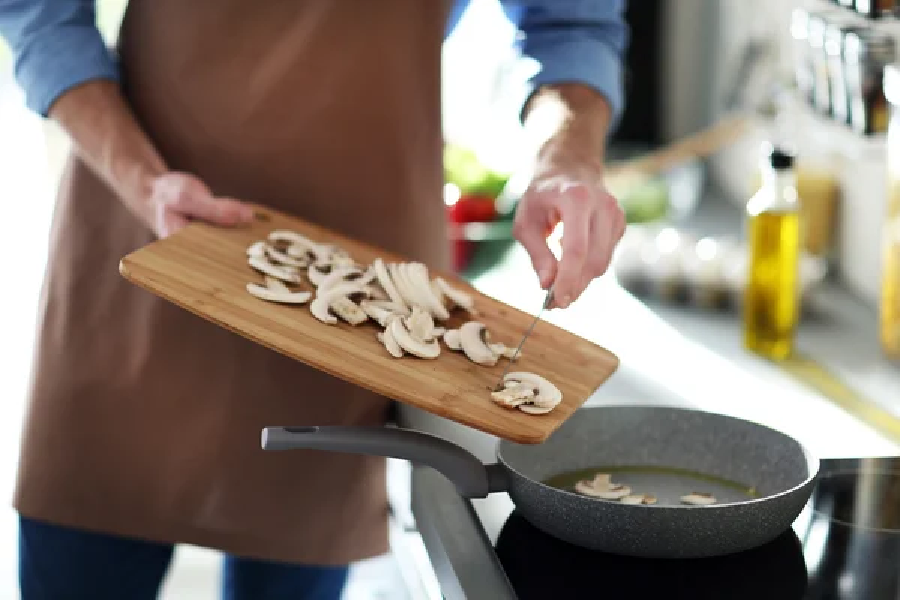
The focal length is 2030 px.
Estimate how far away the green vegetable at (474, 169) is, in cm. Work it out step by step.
Edge pixels: (444, 148), (502, 190)
Physical size: about 11.5 cm
Size in the image = sqrt((502 - 444)^2 + (190 - 148)^2) = 72 px
Distance = focal length * physical size / size in the image = 2030 * 11.5 / 72 = 324.2 cm
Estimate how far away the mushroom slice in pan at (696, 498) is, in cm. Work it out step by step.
Edge pixels: (680, 499), (716, 499)
Physical size: about 3.1 cm
Size in the image = 716 - 680 = 36 px
Distance = focal length * physical size / size in the image = 2030 * 3.1 / 36 = 174.8 cm
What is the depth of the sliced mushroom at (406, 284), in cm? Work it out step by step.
Edge pixels: (396, 262), (412, 306)
Physical size: about 4.2 cm
Size in the image = sqrt((412 - 396)^2 + (306 - 262)^2) = 47 px
Distance = focal length * physical size / size in the image = 2030 * 4.2 / 47 = 181.4 cm
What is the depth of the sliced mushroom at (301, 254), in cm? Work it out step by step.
Edge pixels: (286, 246), (313, 261)
Physical size: about 2.8 cm
Size in the image = sqrt((313 - 286)^2 + (261 - 246)^2) = 31 px
Distance = focal length * physical size / size in the image = 2030 * 2.8 / 31 = 183.4 cm
